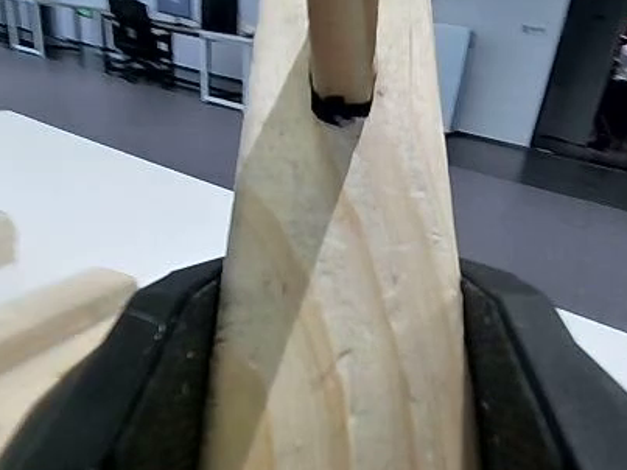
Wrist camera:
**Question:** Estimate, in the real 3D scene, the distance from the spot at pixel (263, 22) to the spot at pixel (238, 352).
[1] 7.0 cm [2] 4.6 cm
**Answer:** [1] 7.0 cm

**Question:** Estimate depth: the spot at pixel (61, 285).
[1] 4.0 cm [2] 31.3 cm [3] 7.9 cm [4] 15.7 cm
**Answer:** [2] 31.3 cm

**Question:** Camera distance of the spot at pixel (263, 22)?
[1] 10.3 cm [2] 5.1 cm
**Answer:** [1] 10.3 cm

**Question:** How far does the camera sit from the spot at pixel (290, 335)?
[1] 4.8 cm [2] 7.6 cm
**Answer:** [2] 7.6 cm

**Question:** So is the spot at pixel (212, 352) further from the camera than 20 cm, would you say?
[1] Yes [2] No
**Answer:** [2] No

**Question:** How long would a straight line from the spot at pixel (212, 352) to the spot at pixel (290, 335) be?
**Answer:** 1.3 cm.

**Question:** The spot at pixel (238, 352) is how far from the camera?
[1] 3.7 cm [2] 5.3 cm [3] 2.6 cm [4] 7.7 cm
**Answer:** [4] 7.7 cm

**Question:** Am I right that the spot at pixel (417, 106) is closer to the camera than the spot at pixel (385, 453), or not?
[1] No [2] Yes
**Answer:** [1] No

